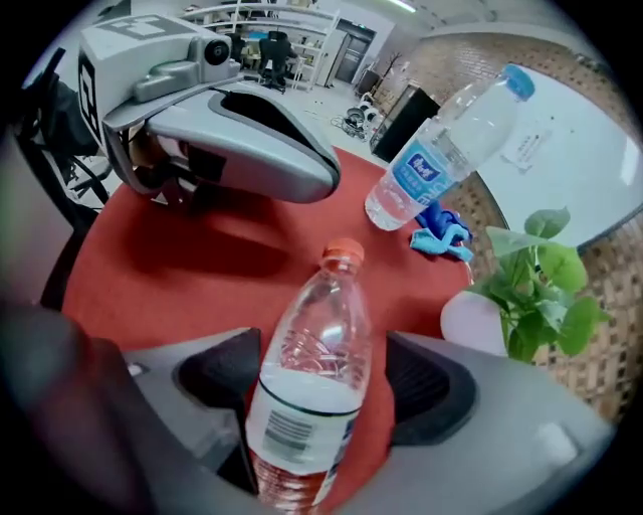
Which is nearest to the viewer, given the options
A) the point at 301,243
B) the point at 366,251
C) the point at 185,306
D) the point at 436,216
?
the point at 185,306

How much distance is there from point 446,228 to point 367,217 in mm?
137

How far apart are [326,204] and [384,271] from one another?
10.5 centimetres

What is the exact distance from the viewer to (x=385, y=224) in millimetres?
187

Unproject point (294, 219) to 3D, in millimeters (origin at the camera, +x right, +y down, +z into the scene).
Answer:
(-29, -39, 156)

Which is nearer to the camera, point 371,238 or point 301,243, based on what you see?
point 301,243

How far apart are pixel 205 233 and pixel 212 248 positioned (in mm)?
18

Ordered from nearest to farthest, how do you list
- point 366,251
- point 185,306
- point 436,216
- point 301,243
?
point 185,306 → point 301,243 → point 366,251 → point 436,216

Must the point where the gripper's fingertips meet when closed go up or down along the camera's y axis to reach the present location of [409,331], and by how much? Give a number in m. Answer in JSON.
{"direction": "down", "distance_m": 0.033}

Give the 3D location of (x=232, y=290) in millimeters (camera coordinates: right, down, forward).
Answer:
(-73, 27, 111)

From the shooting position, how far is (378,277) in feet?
0.541

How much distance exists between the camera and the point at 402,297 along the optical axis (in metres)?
0.165

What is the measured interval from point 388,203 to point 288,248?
0.128 metres

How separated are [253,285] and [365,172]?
0.239 m

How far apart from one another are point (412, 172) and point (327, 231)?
0.112 metres

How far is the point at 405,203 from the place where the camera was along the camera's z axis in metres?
0.157

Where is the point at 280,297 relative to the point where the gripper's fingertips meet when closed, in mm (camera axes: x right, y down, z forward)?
(-28, -19, 16)

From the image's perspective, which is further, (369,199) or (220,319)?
(369,199)

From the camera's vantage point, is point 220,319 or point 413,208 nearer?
point 220,319

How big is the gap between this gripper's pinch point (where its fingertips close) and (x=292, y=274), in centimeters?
5.0

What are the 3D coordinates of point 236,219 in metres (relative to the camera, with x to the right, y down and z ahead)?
(-0.084, -0.036, 0.135)

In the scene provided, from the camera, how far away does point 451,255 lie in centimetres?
23.3

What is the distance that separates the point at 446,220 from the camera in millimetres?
202

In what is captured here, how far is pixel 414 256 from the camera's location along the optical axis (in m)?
0.197

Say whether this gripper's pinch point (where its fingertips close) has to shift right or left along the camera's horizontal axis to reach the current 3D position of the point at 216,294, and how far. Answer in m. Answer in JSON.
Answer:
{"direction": "left", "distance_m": 0.077}

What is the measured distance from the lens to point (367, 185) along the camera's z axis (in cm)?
22.0

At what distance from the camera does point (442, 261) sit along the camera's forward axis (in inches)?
8.56
